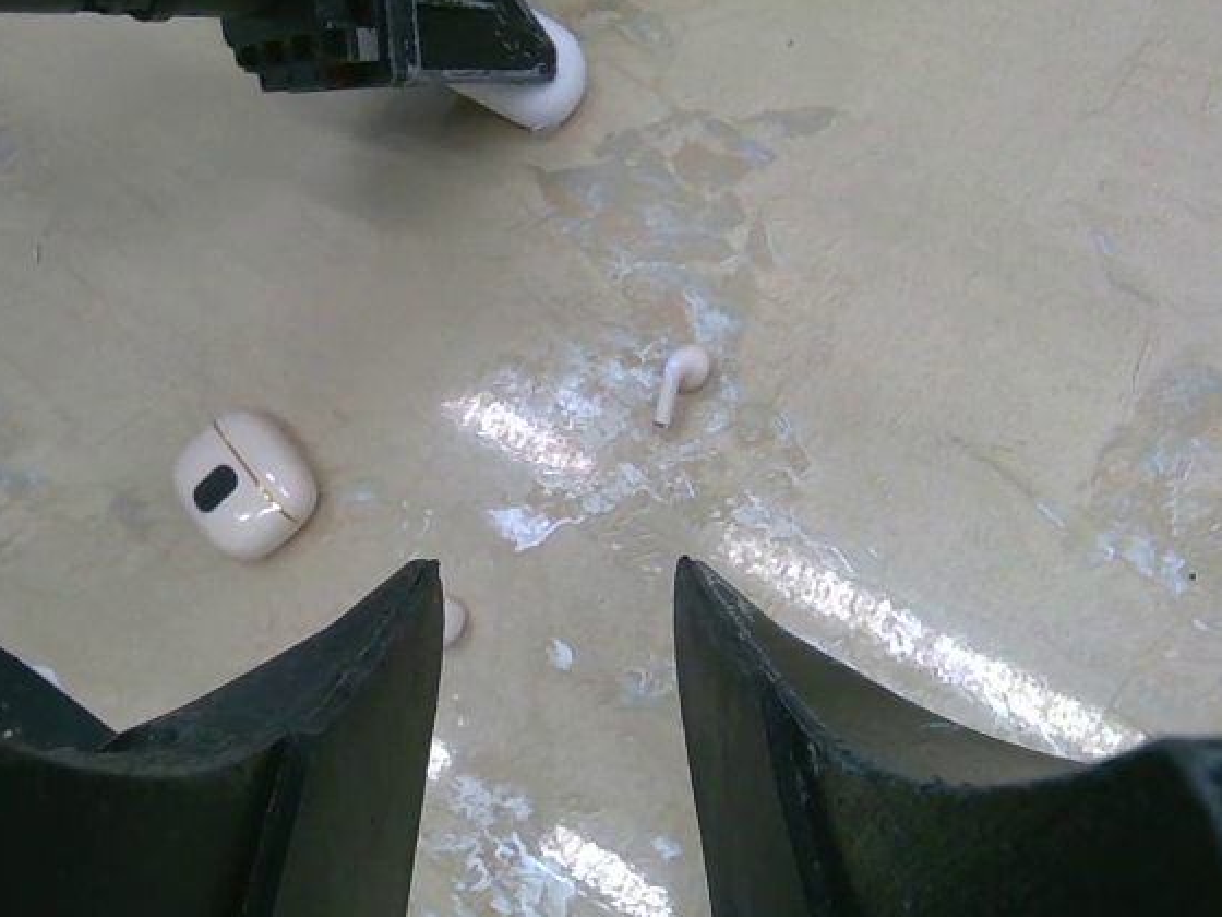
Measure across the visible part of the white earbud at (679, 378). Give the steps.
True size ≈ 2.5 cm
Opposite edges: (657, 406), (702, 350)
Size in the image = √((702 - 657)² + (406 - 350)²) = 72 px
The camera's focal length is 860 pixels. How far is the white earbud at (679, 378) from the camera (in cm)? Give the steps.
Distance from the camera = focal length × true size / size in the image = 860 × 2.5 / 72 = 29.9 cm
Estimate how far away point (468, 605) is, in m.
0.306
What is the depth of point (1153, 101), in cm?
30.7
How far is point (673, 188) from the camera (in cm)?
33.2
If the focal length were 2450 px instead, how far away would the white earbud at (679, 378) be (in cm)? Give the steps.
Distance from the camera = focal length × true size / size in the image = 2450 × 2.5 / 72 = 85.1 cm
